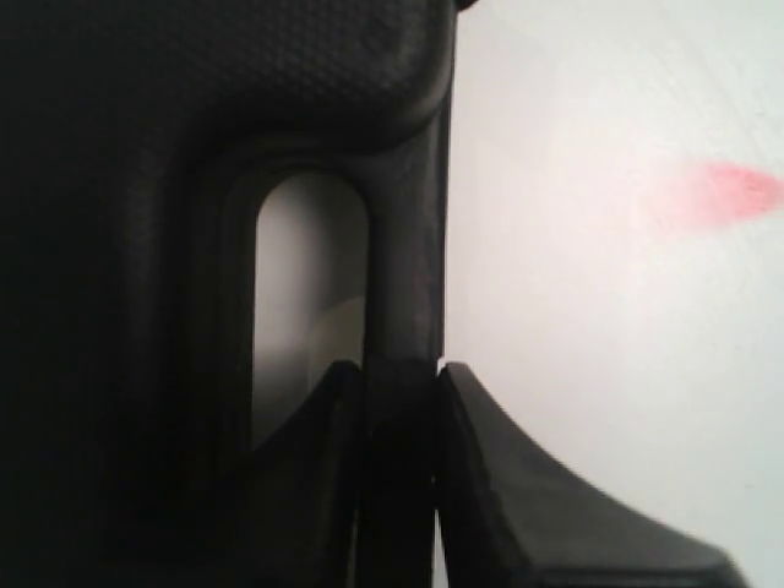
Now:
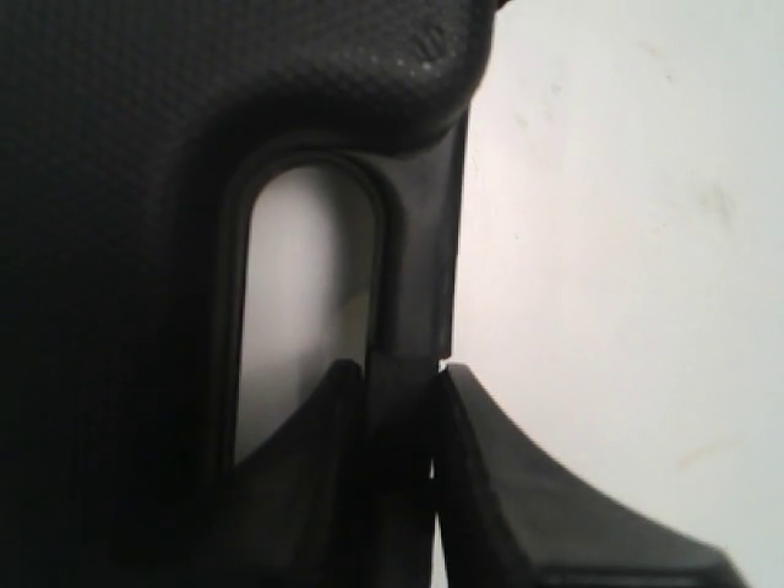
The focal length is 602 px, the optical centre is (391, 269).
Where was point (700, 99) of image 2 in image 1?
out of view
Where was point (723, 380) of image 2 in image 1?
out of view
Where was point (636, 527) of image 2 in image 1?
on the gripper
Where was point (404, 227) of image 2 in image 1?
moved
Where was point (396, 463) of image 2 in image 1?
moved
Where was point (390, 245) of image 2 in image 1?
moved
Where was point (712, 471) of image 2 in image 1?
out of view
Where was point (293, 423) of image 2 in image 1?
on the gripper
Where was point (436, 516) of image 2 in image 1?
on the gripper
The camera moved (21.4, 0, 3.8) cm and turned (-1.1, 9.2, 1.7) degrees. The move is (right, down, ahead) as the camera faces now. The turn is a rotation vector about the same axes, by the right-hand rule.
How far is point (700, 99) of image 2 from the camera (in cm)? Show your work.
Same point in image 1: out of view, so can't triangulate
Depth: about 15.6 cm
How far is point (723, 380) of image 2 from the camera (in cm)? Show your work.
Same point in image 1: out of view, so can't triangulate
Depth: about 16.2 cm
